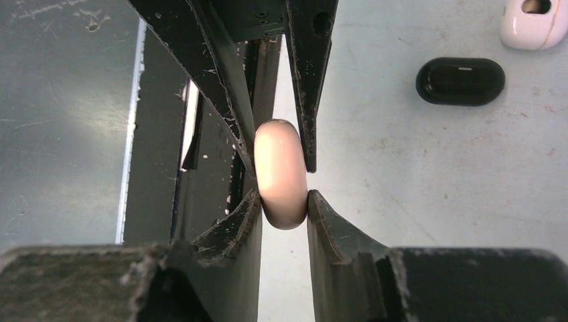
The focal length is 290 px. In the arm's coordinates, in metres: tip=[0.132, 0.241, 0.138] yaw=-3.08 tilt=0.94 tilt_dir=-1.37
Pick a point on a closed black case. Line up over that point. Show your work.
Closed black case: pixel (461, 81)
Spot straight below the gripper: (284, 196)
Gap right in the picture ≈ 0.124 m
Gap up in the picture ≈ 0.085 m
Picture right, in the arm's axes = (cos(yaw), sin(yaw)) = (cos(-3.08), sin(-3.08)) = (-0.998, -0.062)
Picture up, in the arm's axes = (-sin(yaw), cos(yaw)) = (0.062, -0.998)
Move = gap right × picture right + gap up × picture up = 0.124 × (-0.998, -0.062) + 0.085 × (0.062, -0.998) = (-0.118, -0.093) m
Target = tip + move = (0.132, 0.241) + (-0.118, -0.093) = (0.014, 0.148) m
Distance to move = √((-0.118)² + (-0.093)²) = 0.150 m
Lined up already (within 0.02 m)? 0.150 ≥ 0.02, so no
